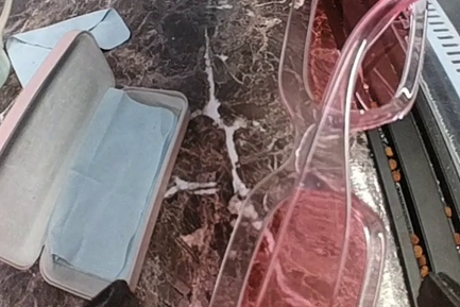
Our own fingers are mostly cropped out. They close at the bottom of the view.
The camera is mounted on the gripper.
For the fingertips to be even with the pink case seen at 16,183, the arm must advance eighty-one millimetres.
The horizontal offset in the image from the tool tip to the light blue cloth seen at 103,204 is one hundred twenty millimetres left.
